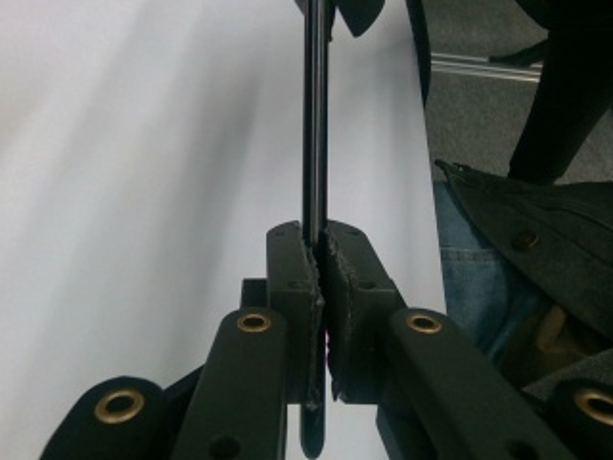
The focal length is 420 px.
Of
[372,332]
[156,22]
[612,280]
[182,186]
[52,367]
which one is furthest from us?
[156,22]

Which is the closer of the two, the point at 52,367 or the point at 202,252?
the point at 52,367

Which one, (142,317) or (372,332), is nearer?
(372,332)

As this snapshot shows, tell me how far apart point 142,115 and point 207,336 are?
0.158 metres

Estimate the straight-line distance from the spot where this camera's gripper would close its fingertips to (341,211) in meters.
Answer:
0.135

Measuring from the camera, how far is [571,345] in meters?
0.278

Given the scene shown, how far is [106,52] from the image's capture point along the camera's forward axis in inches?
11.79

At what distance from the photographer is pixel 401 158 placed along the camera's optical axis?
271mm

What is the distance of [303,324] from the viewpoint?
0.271ft

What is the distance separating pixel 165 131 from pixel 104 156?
4.2 centimetres

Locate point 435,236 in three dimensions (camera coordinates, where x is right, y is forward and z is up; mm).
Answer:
(73, 243, -4)

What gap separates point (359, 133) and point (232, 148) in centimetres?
8.4

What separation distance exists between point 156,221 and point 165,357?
0.078 metres

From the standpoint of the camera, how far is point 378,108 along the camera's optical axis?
292 mm

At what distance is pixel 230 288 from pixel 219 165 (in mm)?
82

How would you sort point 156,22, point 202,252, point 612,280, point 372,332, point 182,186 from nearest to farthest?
1. point 372,332
2. point 202,252
3. point 182,186
4. point 612,280
5. point 156,22

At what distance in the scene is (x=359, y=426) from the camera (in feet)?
0.615

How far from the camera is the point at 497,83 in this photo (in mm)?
1352

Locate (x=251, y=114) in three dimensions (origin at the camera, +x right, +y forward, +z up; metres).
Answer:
(-0.037, 0.279, 0.078)

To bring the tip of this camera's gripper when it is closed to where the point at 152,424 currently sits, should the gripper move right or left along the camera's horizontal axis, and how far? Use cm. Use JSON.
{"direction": "left", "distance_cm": 2.2}

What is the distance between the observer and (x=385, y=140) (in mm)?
278

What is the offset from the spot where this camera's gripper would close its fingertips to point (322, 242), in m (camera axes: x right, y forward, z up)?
(0.003, 0.001, 0.004)

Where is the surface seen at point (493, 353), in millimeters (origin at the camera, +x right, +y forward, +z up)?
(136, 314, -91)

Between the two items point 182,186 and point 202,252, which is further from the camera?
point 182,186

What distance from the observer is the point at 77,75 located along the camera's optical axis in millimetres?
285

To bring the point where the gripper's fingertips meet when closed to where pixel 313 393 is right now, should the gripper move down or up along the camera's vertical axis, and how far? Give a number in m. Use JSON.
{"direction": "down", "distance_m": 0.028}

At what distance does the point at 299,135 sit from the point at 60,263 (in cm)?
16.2
